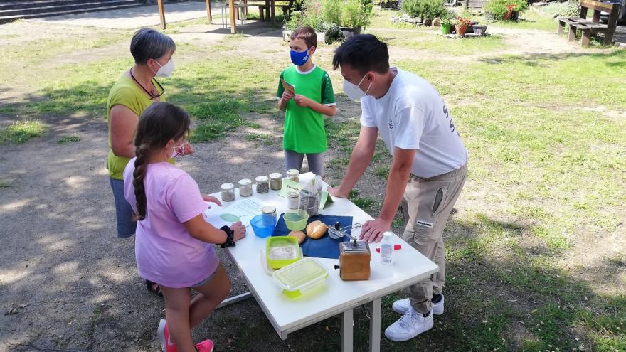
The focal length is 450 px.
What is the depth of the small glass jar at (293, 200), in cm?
270.3
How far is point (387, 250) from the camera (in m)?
2.168
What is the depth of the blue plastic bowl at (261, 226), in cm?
243.4
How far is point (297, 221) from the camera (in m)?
2.477
